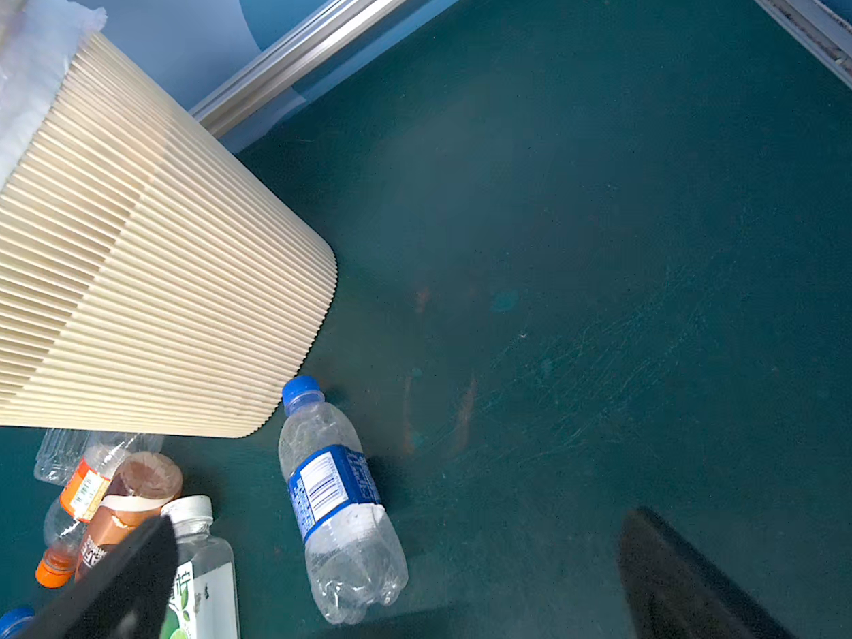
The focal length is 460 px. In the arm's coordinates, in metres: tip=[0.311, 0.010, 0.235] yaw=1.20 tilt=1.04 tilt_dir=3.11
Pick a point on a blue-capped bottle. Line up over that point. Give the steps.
Blue-capped bottle: pixel (336, 501)
Spot straight below the gripper: (568, 531)
Offset right in the image: about -0.129 m
Offset up in the image: about 0.017 m
Image right, in the arm's axes = (cos(yaw), sin(yaw)) = (cos(1.20), sin(1.20)) = (0.362, 0.932)
Image up, in the arm's axes = (-sin(yaw), cos(yaw)) = (-0.932, 0.362)
Move = offset right * image right + offset up * image up = -0.129 * (0.362, 0.932) + 0.017 * (-0.932, 0.362) = (-0.063, -0.114) m
New position = tip + move = (0.311, 0.010) + (-0.063, -0.114) = (0.248, -0.104) m
Length of the move = sqrt((-0.063)^2 + (-0.114)^2) = 0.130 m
Lined up to begin with (within 0.02 m)? 0.130 >= 0.02, so no
